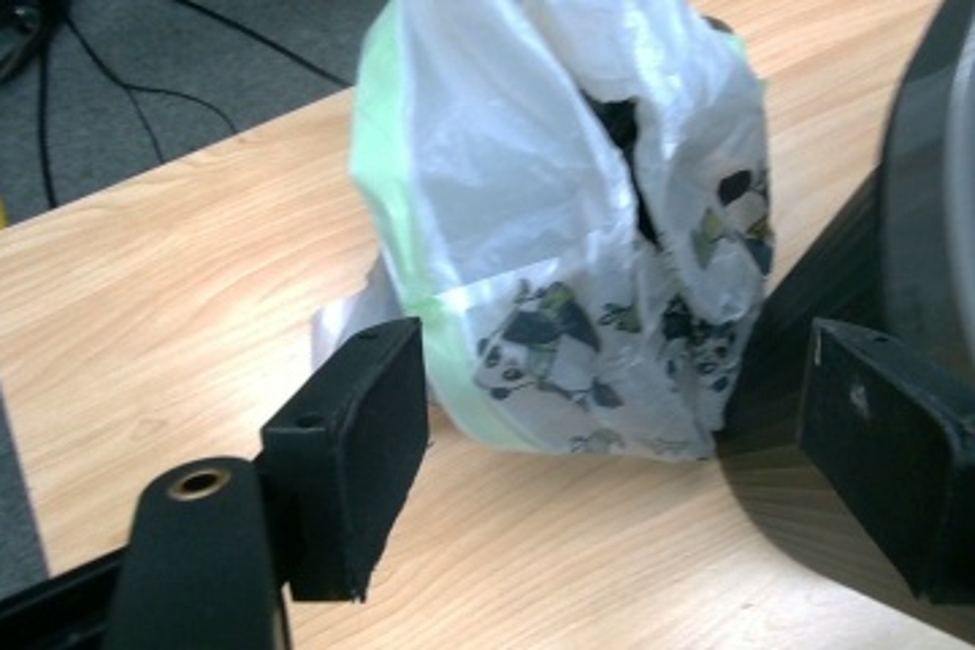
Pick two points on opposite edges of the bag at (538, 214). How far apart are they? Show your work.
Real span ~ 22.5 cm
Endpoints: (357, 182), (773, 256)
Span in the image = sqrt((773 - 357)**2 + (256 - 182)**2) = 423 px
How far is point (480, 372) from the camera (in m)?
0.270
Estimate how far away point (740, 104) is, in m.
0.279
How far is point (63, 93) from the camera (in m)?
1.205
